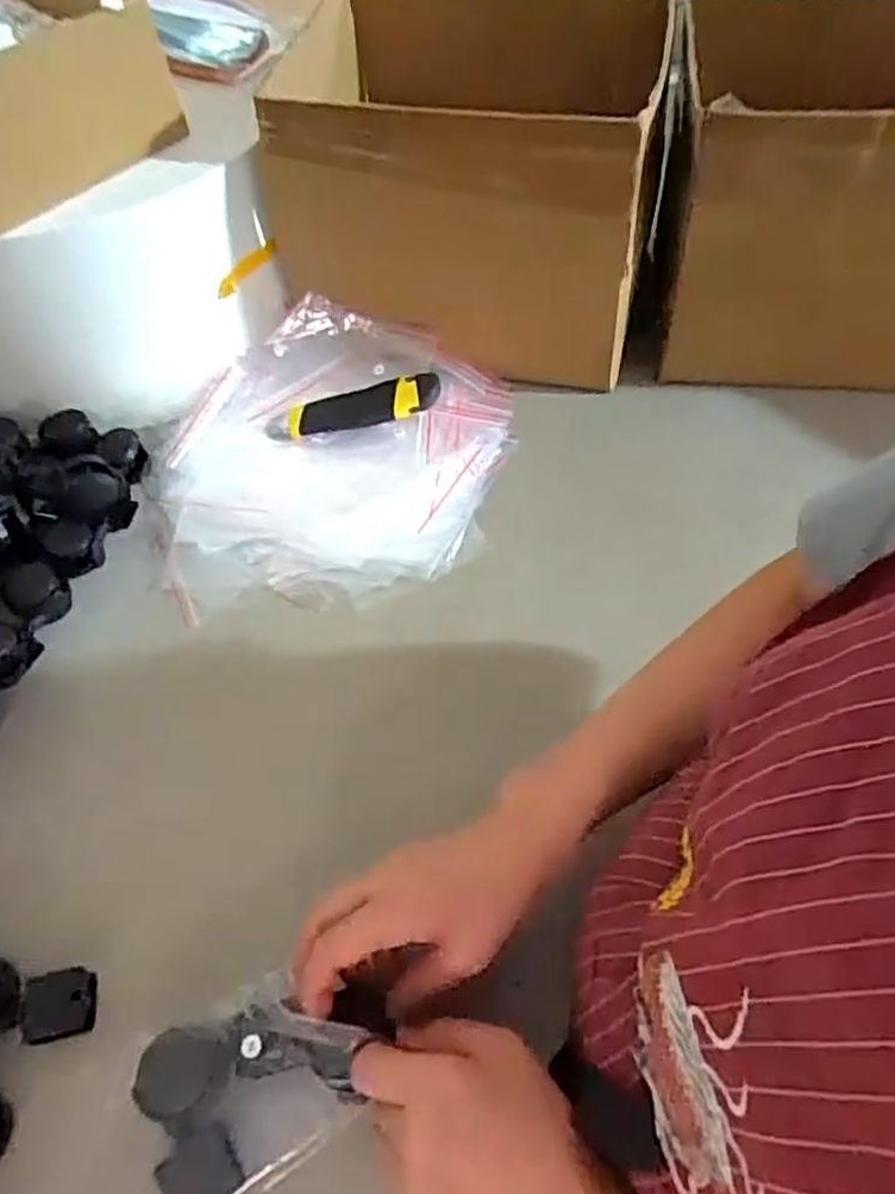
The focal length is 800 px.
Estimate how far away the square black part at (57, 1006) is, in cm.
45.9
